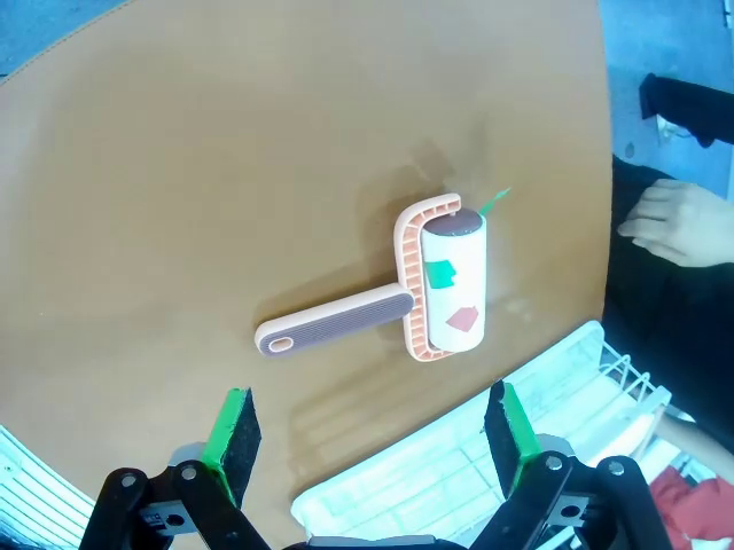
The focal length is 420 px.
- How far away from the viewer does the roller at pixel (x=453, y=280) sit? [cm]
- approximately 27.8 centimetres
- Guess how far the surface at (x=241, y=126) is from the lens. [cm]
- approximately 21.8 centimetres
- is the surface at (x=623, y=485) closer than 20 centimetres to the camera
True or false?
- true
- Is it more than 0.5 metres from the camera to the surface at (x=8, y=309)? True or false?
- false
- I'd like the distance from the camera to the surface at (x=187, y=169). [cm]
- approximately 21.7 centimetres
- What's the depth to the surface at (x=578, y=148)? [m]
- approximately 0.328 metres
